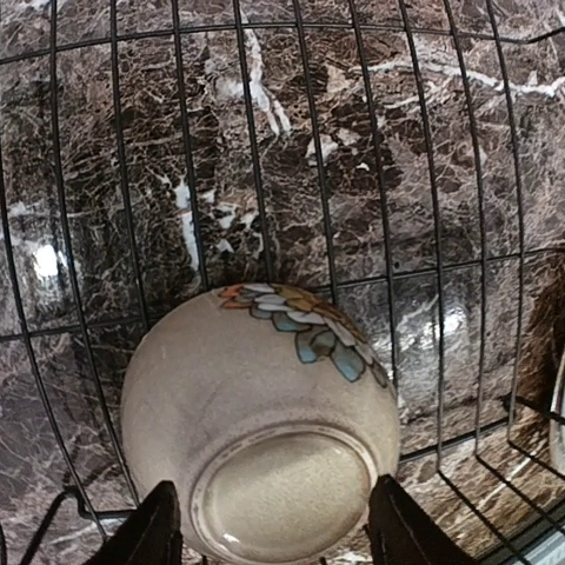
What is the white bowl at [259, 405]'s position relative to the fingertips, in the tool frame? Move 5 millimeters to the left, 14 millimeters up and 21 millimeters forward.
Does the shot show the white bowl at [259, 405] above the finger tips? Yes.
